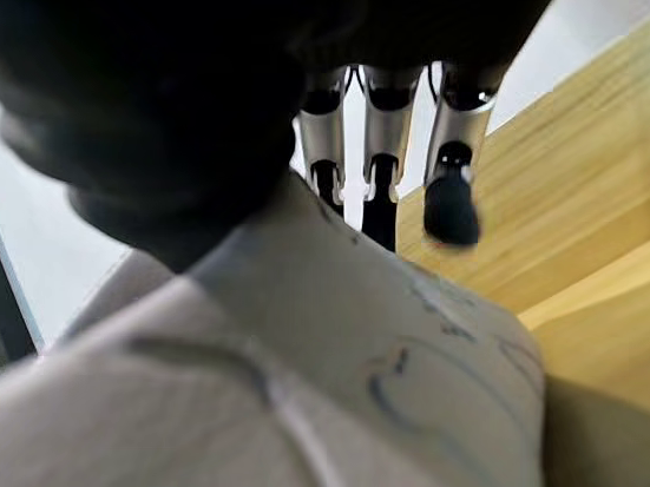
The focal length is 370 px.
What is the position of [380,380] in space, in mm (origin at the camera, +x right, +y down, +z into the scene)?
(10, 24, 63)

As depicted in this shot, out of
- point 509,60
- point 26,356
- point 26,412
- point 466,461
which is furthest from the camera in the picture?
point 26,356

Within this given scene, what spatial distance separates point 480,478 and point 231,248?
58 mm

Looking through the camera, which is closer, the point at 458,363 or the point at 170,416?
the point at 170,416

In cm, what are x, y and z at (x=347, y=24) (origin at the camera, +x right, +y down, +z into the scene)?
(0.3, -2.8, 4.9)

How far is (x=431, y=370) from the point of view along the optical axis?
7.2 centimetres

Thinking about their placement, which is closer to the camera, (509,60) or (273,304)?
(273,304)

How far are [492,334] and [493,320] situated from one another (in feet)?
0.043

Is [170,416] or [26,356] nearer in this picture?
[170,416]

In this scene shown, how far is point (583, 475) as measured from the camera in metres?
0.077

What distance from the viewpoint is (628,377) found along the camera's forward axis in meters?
0.093

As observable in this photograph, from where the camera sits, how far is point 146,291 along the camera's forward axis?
8.6 centimetres

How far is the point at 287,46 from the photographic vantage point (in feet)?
0.140

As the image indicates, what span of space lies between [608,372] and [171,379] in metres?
0.108

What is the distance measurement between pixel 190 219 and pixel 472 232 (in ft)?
0.263

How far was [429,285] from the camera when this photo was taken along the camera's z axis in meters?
0.095

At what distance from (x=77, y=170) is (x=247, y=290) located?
0.098 feet

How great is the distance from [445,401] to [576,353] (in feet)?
0.230

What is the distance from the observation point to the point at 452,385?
0.074 m

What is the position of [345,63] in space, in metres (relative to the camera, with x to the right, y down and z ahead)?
(0.003, -0.031, 0.066)

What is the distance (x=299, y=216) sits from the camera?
0.073 meters

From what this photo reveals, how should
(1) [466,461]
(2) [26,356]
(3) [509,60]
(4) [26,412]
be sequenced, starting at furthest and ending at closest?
(2) [26,356], (3) [509,60], (1) [466,461], (4) [26,412]

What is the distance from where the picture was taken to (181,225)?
0.062m
